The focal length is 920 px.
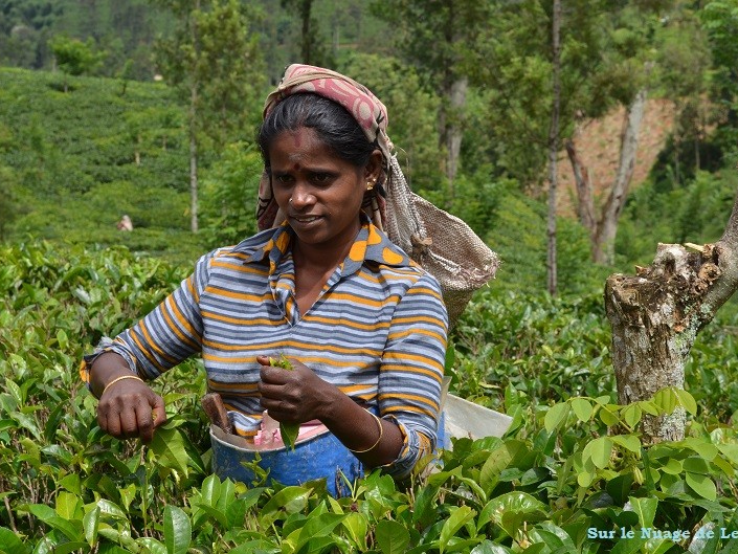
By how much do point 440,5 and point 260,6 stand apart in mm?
5410

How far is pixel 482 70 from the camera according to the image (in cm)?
1100

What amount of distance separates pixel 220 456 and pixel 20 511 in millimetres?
409

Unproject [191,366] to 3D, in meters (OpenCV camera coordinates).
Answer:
(-0.61, 0.31, 3.14)

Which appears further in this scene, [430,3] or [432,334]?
[430,3]

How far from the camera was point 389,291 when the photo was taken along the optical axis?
200cm

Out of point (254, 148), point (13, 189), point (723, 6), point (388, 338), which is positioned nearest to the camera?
point (388, 338)

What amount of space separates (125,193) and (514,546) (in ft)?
91.7

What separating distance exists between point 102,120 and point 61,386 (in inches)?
1379

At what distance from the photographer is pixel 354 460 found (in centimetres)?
190

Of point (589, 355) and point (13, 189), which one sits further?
point (13, 189)

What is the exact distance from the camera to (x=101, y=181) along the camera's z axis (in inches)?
1176

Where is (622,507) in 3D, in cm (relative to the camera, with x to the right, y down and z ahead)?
(47, 43, 170)

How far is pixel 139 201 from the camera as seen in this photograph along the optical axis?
27.7m

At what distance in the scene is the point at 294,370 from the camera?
5.32 feet

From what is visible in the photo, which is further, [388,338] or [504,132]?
[504,132]

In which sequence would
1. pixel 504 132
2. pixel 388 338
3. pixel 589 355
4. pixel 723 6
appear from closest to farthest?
pixel 388 338
pixel 589 355
pixel 723 6
pixel 504 132

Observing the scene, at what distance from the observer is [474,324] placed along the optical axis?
4.00 meters

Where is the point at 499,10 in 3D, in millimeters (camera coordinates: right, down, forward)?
(2138, -4344, 14962)

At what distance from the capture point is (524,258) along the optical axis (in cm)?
1985

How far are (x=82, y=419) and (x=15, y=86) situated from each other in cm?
3858

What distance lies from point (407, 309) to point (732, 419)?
1441 mm

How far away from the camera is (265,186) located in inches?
89.4
